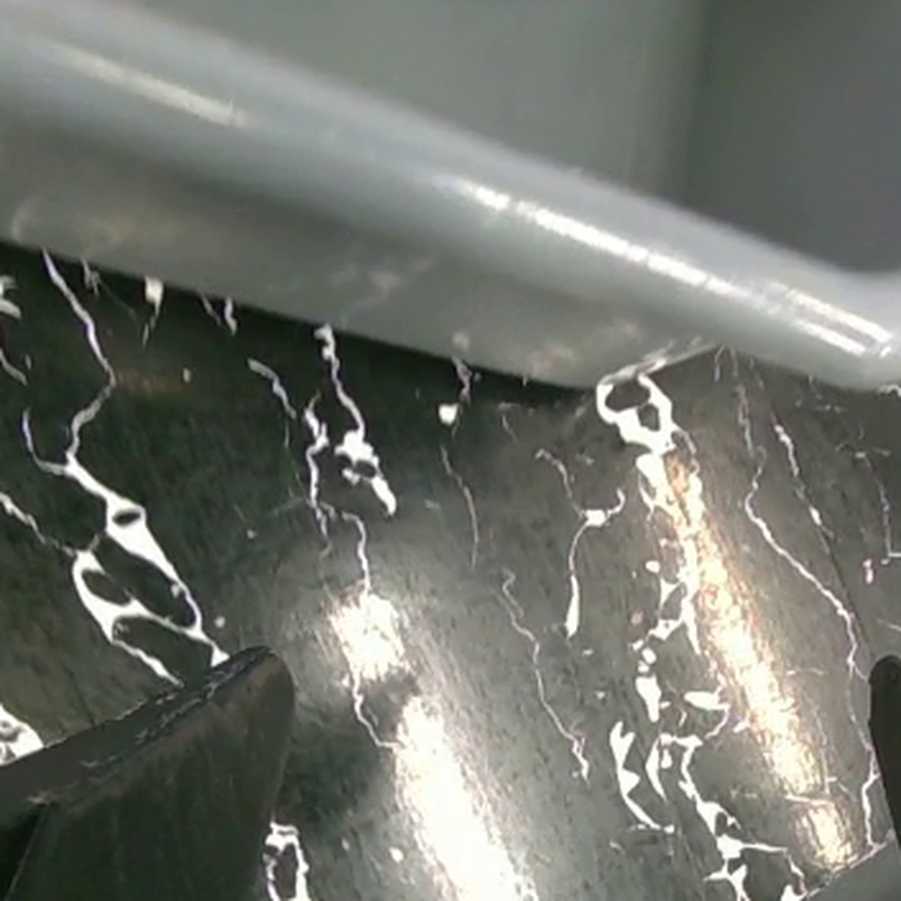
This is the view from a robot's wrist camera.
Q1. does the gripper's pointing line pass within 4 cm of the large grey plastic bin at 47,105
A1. No

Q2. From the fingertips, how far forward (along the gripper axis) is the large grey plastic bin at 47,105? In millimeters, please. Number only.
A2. 61

